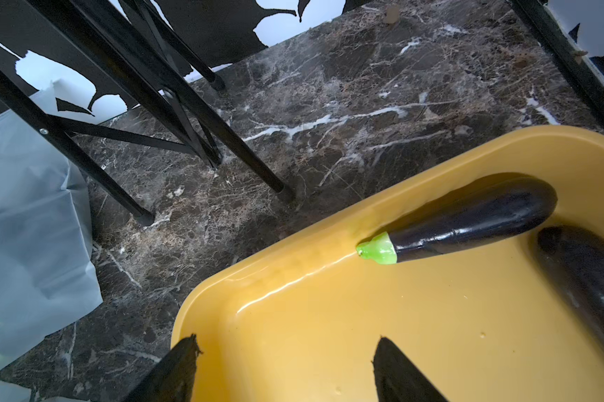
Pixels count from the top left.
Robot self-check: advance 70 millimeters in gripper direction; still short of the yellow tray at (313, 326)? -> Yes.
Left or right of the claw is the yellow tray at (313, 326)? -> Right.
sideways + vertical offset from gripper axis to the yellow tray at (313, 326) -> Right 30 millimeters; down 113 millimeters.
